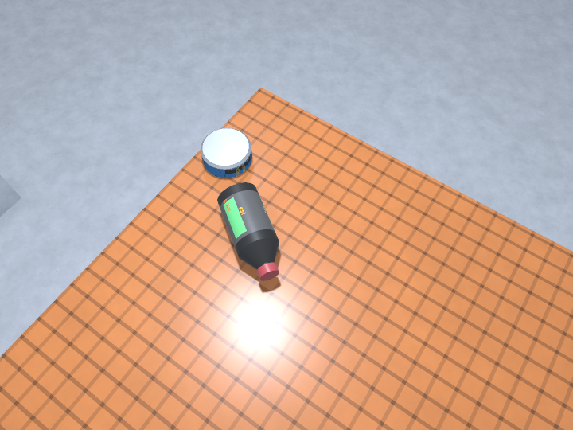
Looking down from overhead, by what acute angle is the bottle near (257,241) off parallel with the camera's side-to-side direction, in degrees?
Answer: 68
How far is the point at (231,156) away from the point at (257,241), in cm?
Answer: 17.8
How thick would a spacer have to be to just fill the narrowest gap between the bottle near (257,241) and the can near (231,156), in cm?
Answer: 5.3
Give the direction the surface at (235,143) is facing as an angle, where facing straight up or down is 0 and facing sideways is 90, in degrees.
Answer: 0
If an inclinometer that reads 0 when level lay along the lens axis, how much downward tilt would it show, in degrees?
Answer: 61
